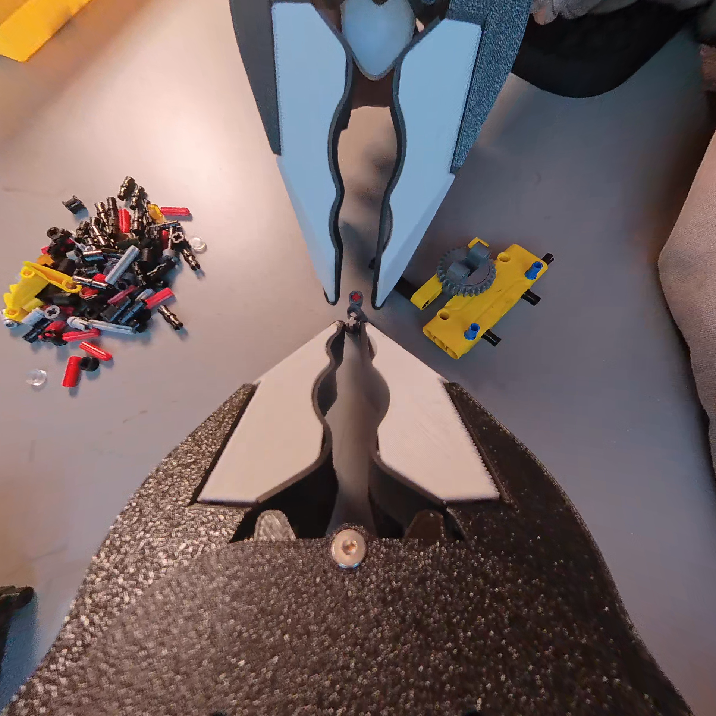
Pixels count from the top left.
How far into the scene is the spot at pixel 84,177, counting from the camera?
189 mm
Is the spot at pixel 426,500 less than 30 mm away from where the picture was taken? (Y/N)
N
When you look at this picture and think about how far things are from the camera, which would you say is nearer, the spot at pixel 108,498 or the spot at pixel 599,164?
The spot at pixel 108,498
